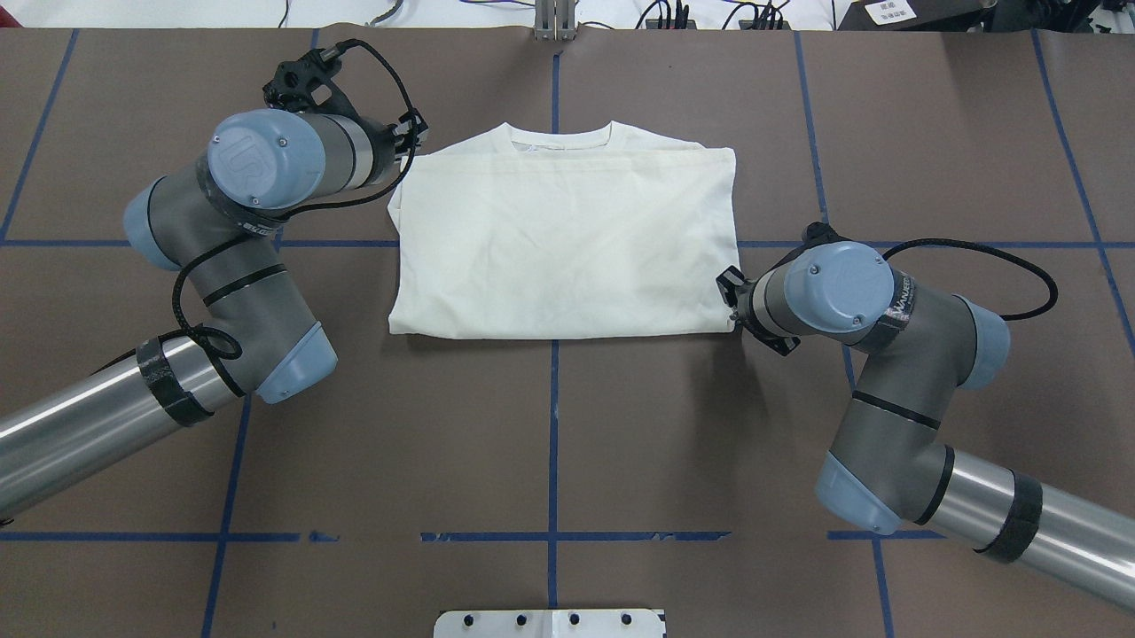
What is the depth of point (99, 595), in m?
0.730
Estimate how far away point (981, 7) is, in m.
1.143
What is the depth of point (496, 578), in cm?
74.1
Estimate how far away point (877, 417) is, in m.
0.541
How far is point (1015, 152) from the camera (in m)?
0.972
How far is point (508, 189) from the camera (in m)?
0.927
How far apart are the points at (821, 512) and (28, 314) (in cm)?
108.7
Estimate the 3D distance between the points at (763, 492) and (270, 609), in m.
0.610
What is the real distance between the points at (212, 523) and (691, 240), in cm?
72.0
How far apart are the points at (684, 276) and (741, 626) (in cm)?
44.2
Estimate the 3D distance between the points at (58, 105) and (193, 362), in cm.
76.8
